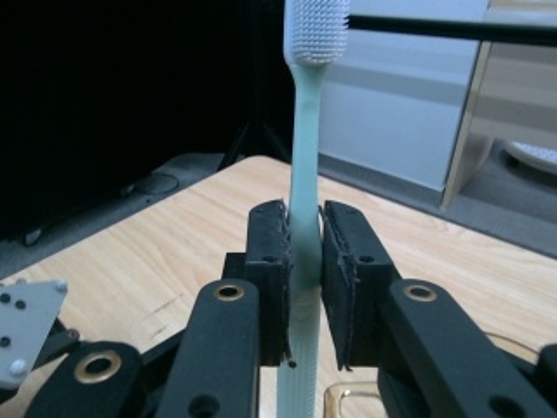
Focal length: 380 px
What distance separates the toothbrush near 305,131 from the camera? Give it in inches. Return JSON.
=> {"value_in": 4.1}
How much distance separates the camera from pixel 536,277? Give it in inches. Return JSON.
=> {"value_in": 13.9}
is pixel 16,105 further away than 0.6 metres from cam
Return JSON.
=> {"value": true}
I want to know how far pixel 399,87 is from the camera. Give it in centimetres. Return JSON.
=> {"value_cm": 142.1}
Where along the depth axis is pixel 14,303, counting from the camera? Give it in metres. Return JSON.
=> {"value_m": 0.168}
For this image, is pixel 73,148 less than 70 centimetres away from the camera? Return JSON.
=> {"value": false}
